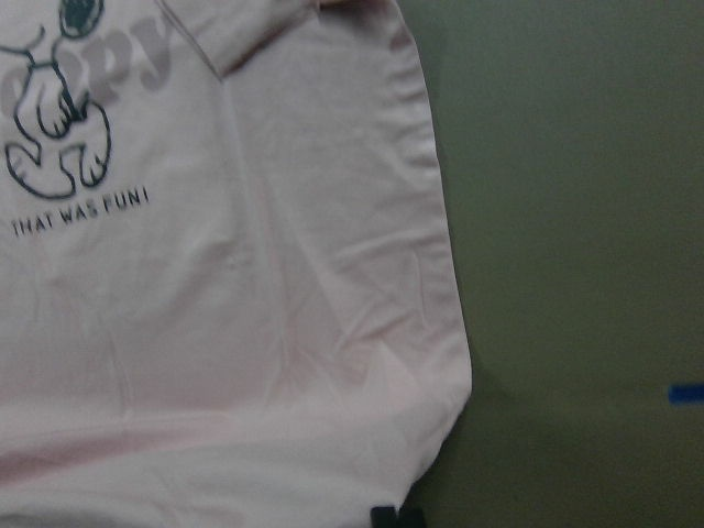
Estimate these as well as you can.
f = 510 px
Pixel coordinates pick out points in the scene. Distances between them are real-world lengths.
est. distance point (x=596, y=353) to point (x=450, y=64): 7 inches.
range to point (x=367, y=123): 12 inches.
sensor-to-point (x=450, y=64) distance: 11 inches.
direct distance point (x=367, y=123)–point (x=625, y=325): 7 inches.
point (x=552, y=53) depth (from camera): 11 inches.
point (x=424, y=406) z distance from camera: 11 inches.
